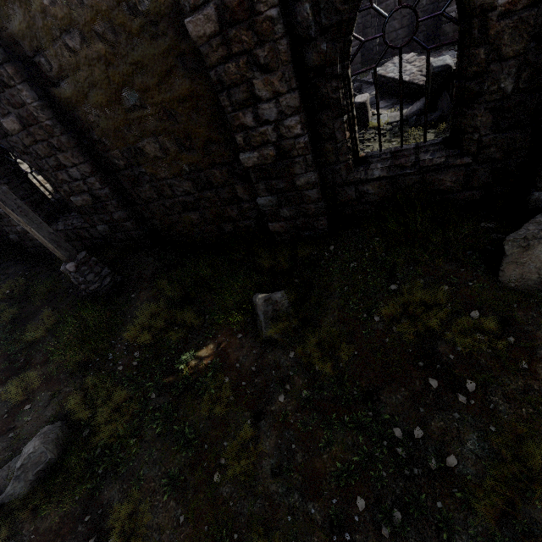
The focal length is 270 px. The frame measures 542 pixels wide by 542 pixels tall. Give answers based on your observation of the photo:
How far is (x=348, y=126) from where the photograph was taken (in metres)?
4.77

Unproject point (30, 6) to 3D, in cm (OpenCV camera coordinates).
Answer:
(-408, -448, 459)

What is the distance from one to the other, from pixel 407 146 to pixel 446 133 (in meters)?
3.54

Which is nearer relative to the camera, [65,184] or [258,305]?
[258,305]

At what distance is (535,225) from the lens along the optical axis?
3791 millimetres

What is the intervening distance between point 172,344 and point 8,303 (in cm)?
660

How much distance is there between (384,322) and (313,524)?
8.88 ft

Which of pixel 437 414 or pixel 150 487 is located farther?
pixel 150 487

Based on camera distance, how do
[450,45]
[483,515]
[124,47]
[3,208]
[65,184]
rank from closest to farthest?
1. [483,515]
2. [124,47]
3. [3,208]
4. [65,184]
5. [450,45]

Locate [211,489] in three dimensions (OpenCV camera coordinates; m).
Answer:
(-0.82, 3.00, 3.73)

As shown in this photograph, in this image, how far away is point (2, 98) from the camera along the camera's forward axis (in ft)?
18.7

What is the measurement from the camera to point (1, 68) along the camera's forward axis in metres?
5.21

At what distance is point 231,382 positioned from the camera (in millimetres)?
4840

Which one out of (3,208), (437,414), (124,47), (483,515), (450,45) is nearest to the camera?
(483,515)

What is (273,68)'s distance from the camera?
4.02m

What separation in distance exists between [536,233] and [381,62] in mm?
15755

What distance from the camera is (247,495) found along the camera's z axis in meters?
3.68

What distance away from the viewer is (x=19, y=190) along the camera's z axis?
849 centimetres

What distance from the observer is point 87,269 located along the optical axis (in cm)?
679

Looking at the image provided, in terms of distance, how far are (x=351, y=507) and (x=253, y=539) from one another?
1.27 meters

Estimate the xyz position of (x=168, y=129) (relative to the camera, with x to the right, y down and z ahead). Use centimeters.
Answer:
(-209, -288, 554)

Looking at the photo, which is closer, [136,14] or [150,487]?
[150,487]

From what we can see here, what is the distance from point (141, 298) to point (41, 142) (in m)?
4.25
